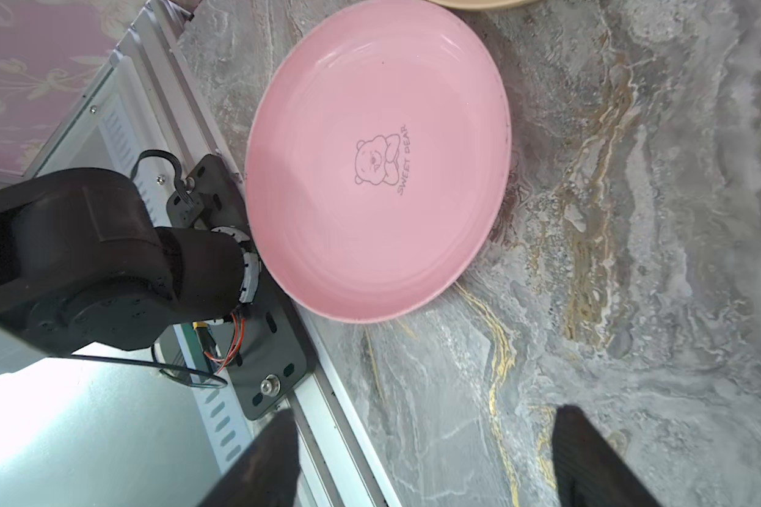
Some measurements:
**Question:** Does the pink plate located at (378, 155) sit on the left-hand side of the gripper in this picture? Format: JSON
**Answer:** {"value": true}

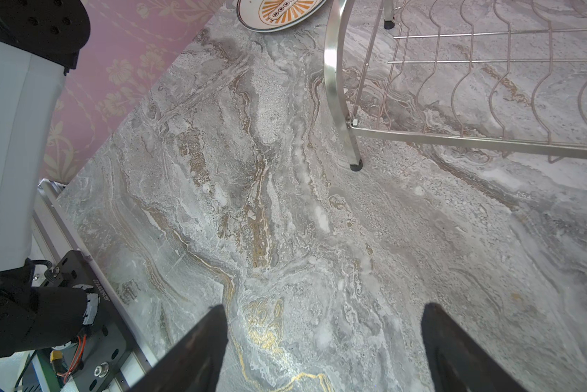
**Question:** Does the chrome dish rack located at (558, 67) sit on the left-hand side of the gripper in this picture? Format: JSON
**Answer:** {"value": false}

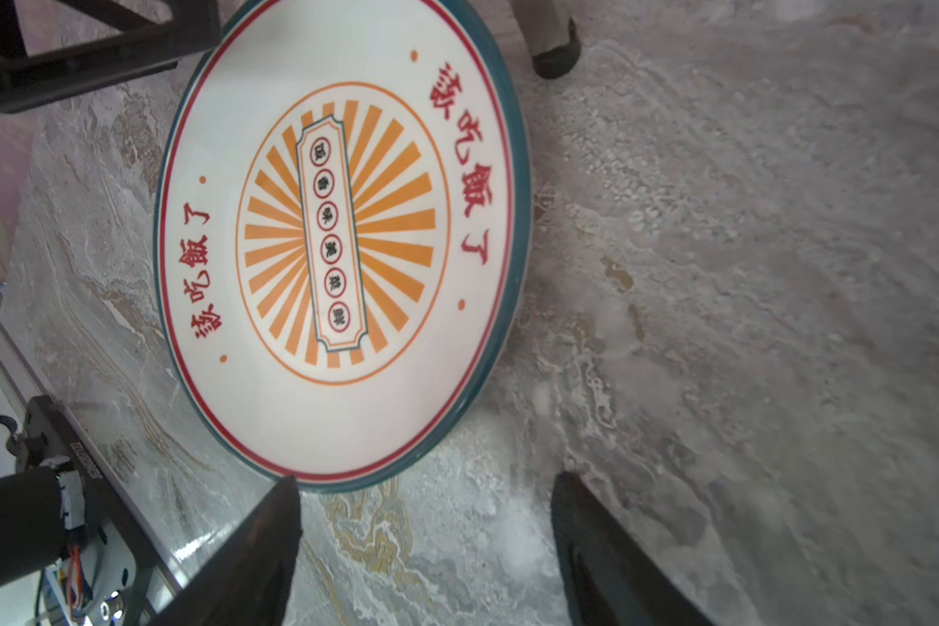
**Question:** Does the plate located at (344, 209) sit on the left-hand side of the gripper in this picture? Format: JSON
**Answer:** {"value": true}

